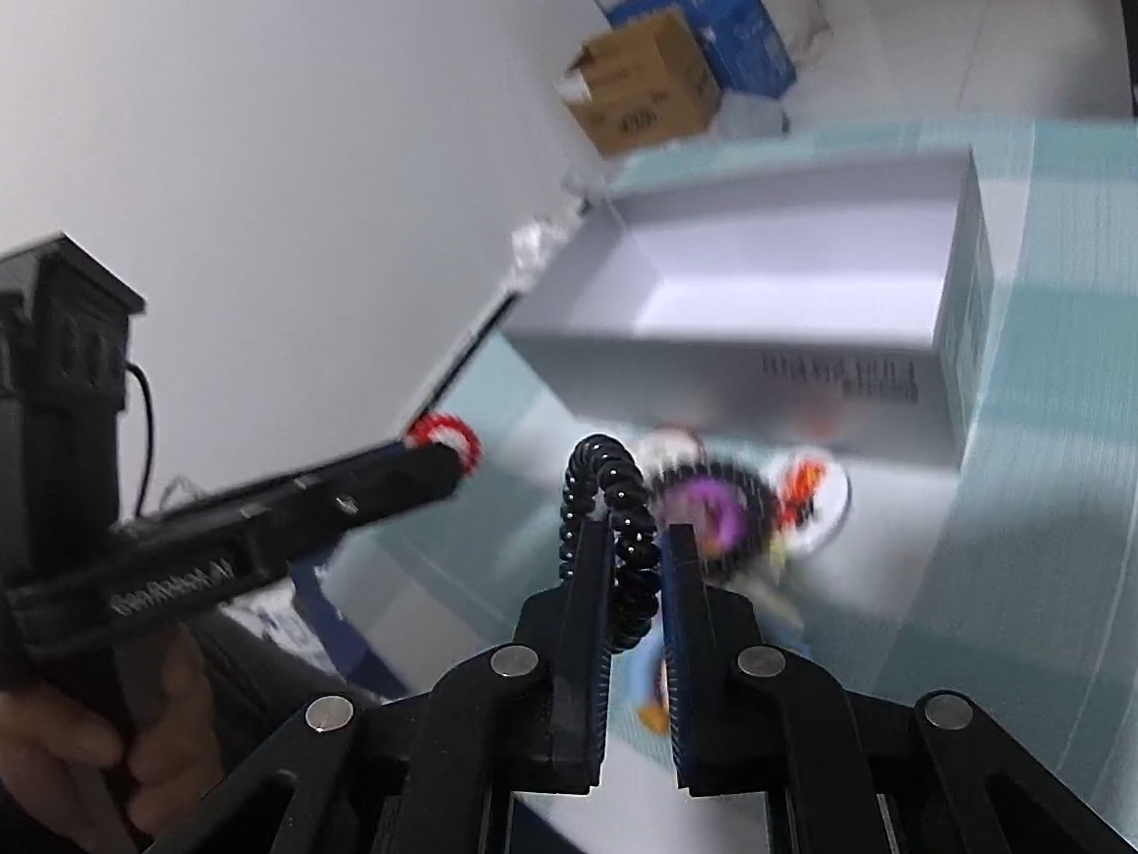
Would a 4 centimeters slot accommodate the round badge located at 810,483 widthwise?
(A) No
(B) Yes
(B)
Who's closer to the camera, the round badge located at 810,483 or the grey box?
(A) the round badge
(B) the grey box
(A)
